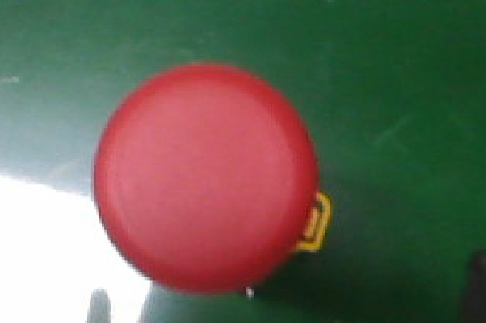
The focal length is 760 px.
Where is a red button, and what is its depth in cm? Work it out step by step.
Position in the image: (206, 166)
Opposite edges: (205, 65), (205, 291)
Size in pixels = 291 - 65 = 226 px
Real size ≈ 3.2 cm
Distance from the camera = focal length * real size / size in pixels = 760 * 3.2 / 226 = 10.8 cm
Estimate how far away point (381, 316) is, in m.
0.193
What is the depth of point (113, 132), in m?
0.110
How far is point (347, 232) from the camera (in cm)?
19.7
